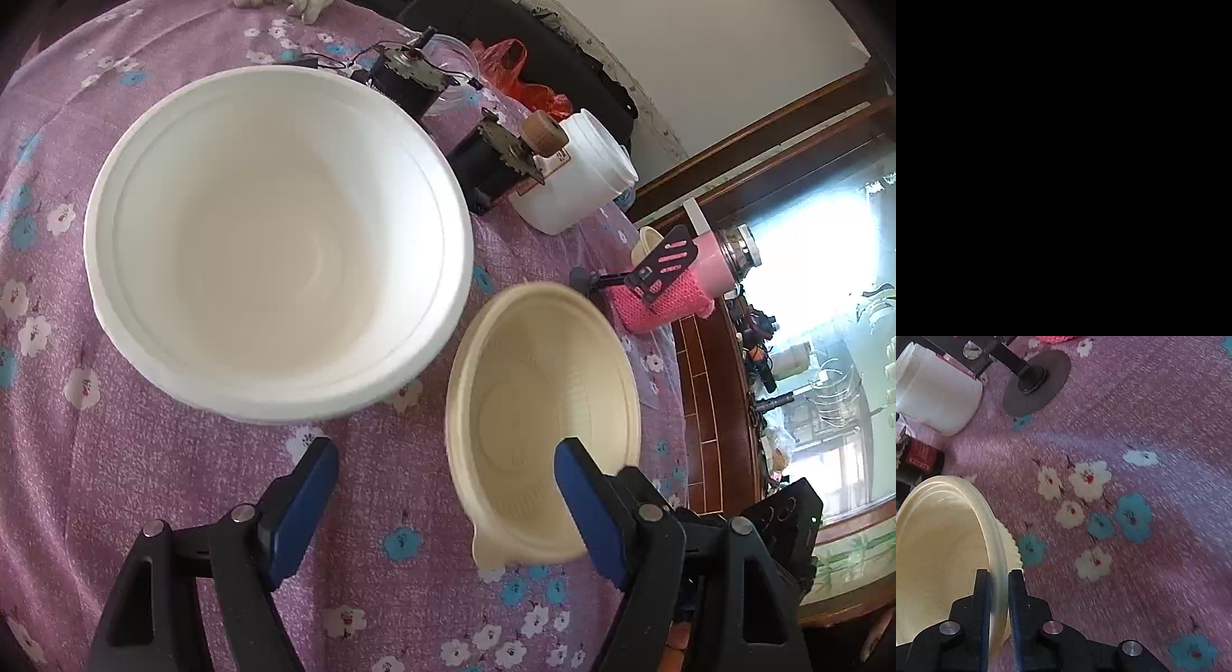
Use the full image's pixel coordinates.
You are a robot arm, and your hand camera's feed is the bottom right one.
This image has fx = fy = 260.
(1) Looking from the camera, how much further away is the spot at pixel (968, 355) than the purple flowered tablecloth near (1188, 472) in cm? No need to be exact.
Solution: 6
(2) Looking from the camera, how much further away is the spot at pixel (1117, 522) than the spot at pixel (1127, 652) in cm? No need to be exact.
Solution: 8
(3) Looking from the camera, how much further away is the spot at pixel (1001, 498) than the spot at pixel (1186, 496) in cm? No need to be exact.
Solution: 8
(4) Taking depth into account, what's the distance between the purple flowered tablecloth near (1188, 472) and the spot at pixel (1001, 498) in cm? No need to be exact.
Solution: 14
